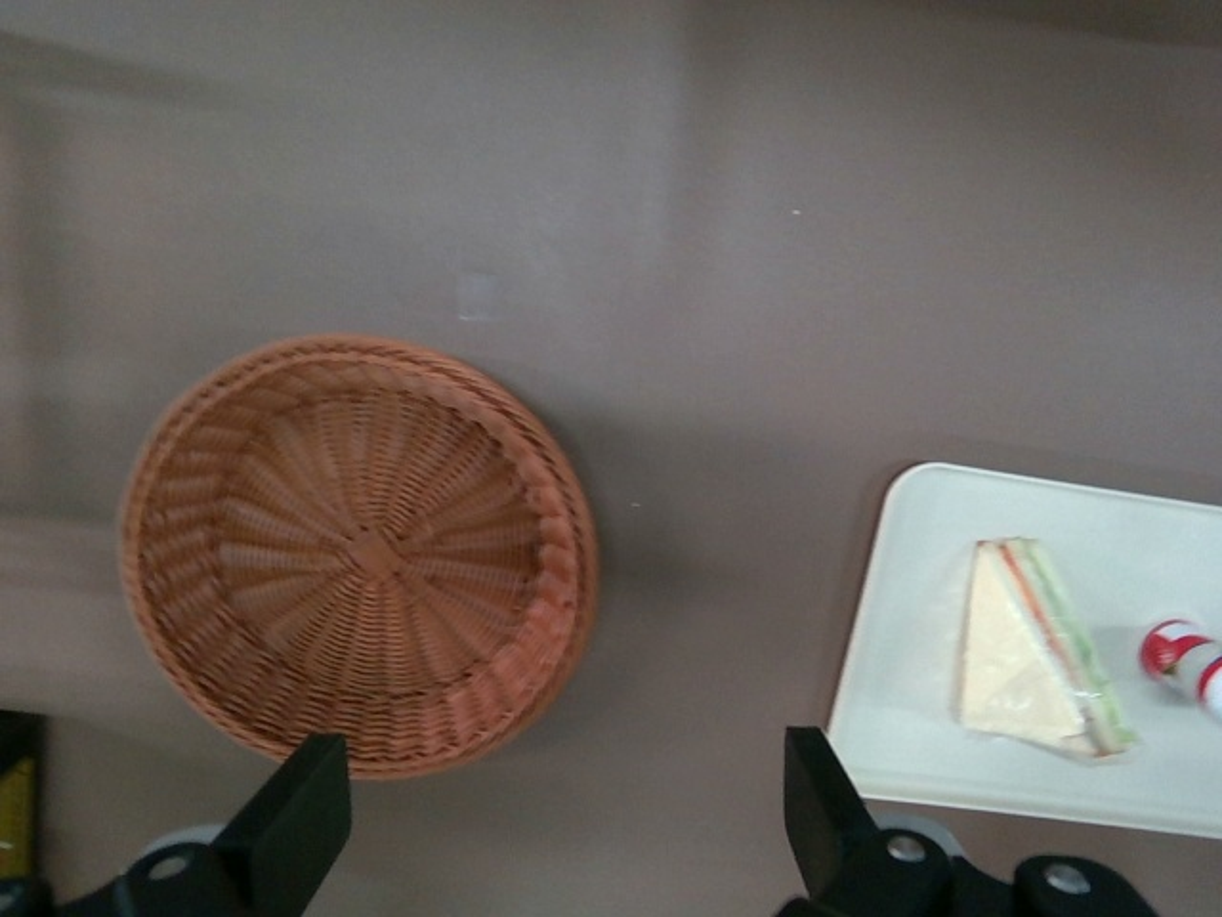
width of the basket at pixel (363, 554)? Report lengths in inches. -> 11.5
